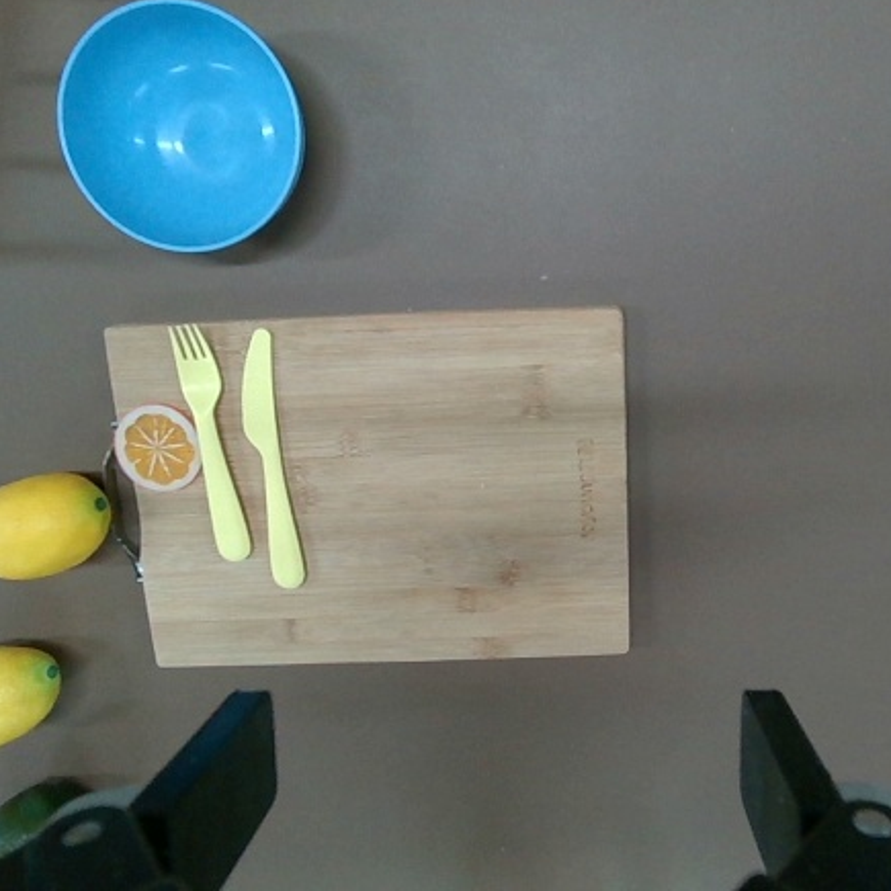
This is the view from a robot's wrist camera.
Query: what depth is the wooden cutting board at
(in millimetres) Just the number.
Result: 514
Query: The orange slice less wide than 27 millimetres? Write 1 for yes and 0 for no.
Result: 0
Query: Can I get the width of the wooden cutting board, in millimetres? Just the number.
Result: 321
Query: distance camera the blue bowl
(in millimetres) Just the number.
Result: 468
